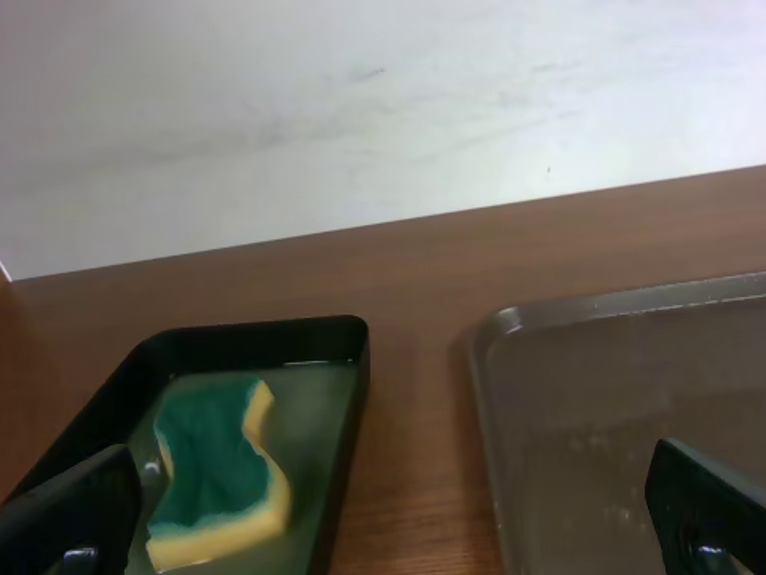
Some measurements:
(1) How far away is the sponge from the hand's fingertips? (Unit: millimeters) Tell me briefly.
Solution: The Euclidean distance from the gripper fingertips to the sponge is 206 mm.
